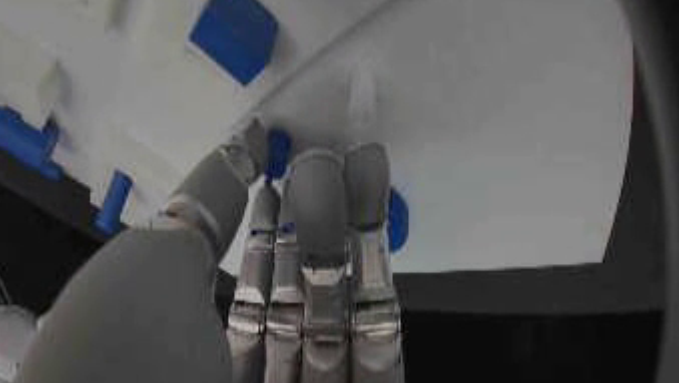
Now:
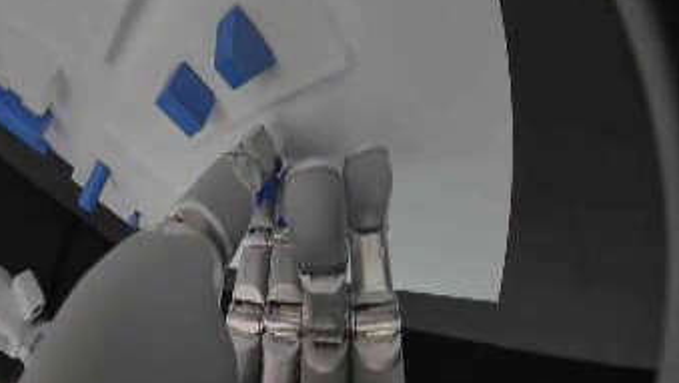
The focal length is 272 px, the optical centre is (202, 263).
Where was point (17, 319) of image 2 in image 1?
hidden
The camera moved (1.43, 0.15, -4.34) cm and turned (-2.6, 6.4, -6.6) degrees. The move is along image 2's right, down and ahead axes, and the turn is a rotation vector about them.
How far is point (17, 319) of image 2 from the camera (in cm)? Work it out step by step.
Match in image 1: hidden, so can't triangulate
Estimated depth ≈ 33.7 cm
